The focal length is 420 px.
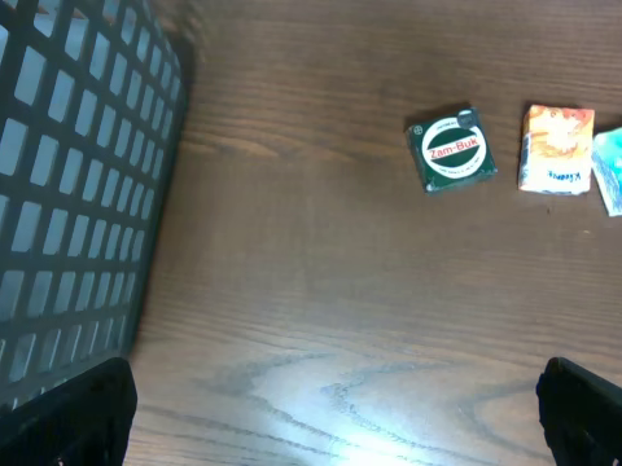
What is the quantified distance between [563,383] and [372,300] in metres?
0.303

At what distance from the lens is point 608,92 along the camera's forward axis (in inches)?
14.99

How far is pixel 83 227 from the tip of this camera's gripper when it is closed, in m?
0.234

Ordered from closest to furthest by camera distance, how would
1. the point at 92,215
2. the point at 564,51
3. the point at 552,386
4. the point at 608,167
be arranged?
the point at 552,386 < the point at 92,215 < the point at 608,167 < the point at 564,51

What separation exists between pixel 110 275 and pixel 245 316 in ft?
0.408

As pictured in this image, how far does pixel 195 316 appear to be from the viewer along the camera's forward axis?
39.9 centimetres

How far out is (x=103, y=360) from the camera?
33.6 centimetres

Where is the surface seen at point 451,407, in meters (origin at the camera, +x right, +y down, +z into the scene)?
(0.124, 0.154, 0.363)

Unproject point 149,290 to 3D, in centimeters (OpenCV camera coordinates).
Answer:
(-15.3, 5.5, 40.7)

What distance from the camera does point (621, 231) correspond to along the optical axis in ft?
1.194

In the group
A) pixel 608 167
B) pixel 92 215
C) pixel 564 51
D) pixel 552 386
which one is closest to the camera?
pixel 552 386

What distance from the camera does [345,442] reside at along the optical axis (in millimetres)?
369

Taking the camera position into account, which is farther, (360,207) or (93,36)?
(360,207)

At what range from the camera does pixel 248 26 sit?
43.2 cm

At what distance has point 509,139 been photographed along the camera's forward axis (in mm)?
386

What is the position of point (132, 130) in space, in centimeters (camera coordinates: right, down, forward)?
(-12.9, -7.5, 31.2)

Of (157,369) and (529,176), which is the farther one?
(157,369)

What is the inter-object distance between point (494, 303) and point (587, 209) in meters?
0.123

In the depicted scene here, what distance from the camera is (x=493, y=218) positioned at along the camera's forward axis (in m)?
0.379

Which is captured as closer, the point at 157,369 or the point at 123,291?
the point at 123,291

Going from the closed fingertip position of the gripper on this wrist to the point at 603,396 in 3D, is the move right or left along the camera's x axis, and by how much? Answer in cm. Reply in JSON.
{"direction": "right", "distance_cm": 4.7}

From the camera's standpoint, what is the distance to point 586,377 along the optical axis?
0.076 m

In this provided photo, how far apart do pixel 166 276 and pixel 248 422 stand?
0.155 metres

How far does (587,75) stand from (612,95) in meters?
0.029

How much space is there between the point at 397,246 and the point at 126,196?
0.231 meters

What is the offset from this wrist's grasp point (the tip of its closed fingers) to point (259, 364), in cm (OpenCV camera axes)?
(-5.0, 8.6, 29.2)

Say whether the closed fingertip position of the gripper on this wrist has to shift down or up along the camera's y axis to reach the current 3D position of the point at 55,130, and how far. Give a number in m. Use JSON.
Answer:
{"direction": "up", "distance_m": 0.088}
